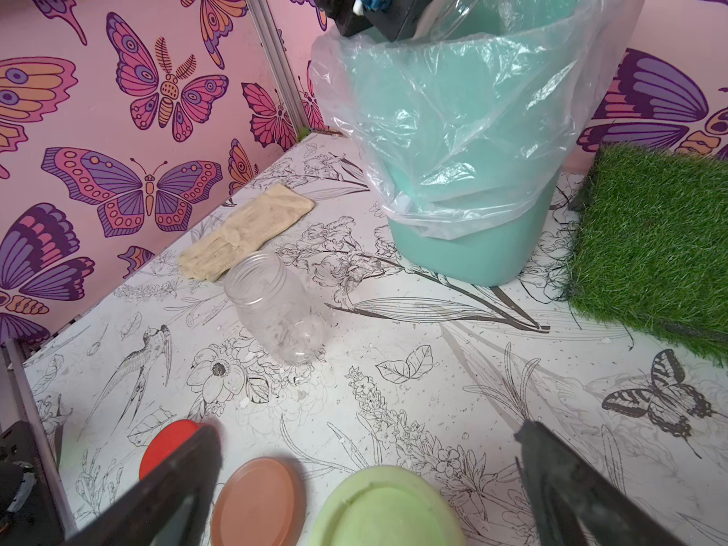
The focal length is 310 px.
Lining up the fingers on the smooth brown lid at (259, 510) means moving them ten centimetres to the left and twenty-two centimetres down.
The lateral shift required before the jaws line up with the teal bin at (487, 256) is thirteen centimetres to the right.
From the look of it, the jar at (277, 310) is thirty-one centimetres from the camera.
